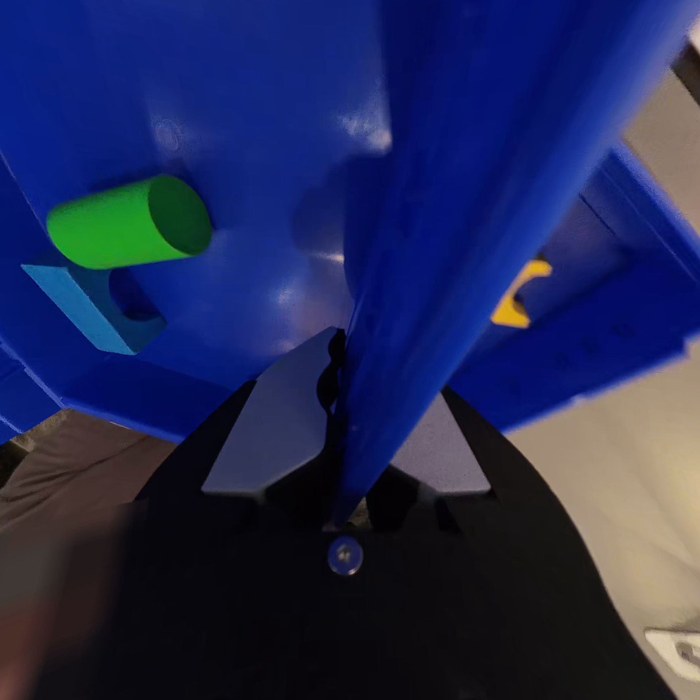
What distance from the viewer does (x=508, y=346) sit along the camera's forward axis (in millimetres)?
325

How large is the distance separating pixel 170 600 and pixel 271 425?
0.131ft

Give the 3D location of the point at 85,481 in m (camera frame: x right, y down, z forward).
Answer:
(-0.370, 0.184, 0.410)

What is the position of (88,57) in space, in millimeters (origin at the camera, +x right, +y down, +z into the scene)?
(-91, -102, 102)

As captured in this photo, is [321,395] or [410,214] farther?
[321,395]

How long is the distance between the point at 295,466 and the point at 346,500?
2.1 centimetres

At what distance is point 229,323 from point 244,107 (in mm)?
110

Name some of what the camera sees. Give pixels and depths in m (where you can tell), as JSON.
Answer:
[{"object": "yellow arch block", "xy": [518, 299], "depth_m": 0.294}, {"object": "light blue arch block", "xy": [94, 310], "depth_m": 0.158}, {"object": "green cylinder", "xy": [128, 223], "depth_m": 0.113}, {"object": "blue bin", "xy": [401, 234]}]

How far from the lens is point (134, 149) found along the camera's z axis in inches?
4.76

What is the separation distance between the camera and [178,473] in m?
0.068

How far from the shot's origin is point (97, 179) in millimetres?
136

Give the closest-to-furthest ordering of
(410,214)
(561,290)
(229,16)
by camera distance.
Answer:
(410,214) < (229,16) < (561,290)

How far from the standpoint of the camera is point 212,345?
0.198 meters

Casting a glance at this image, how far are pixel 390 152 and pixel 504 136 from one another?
0.252ft

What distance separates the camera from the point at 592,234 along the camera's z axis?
249mm

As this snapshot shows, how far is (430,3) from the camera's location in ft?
0.245

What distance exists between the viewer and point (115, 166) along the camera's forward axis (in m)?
0.129
